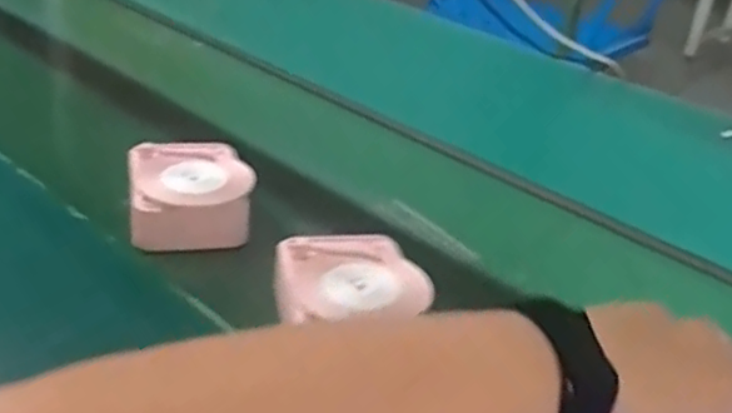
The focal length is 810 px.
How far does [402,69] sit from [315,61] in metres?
0.172

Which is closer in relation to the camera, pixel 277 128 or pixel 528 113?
pixel 277 128

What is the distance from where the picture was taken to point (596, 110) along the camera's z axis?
1.247 m

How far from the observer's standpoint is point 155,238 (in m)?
0.686

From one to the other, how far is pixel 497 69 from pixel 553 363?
3.991ft

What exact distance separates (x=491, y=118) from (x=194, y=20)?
577mm

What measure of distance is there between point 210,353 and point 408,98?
55.63 inches

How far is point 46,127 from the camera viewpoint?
131.2cm

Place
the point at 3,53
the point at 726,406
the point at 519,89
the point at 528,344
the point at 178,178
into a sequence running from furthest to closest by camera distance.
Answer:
the point at 519,89
the point at 3,53
the point at 178,178
the point at 726,406
the point at 528,344

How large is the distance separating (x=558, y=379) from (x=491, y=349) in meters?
0.041

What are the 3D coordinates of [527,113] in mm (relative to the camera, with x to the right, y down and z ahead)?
(297, -172, 1490)

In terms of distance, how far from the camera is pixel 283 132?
1.299 metres

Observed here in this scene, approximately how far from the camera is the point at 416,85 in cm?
161.4

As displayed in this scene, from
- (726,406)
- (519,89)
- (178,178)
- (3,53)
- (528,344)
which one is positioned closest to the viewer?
(528,344)

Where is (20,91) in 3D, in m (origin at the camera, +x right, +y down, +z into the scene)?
(-0.544, -0.180, 1.285)

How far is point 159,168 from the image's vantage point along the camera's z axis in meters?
0.743

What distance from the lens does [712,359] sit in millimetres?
393

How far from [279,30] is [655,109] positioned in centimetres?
70.0

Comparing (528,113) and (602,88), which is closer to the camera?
(602,88)

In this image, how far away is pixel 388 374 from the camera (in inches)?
10.30

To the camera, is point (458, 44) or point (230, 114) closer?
point (230, 114)

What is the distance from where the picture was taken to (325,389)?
0.252 m

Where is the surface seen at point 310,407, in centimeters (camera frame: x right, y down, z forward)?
(-1.7, 6.2, 25.1)
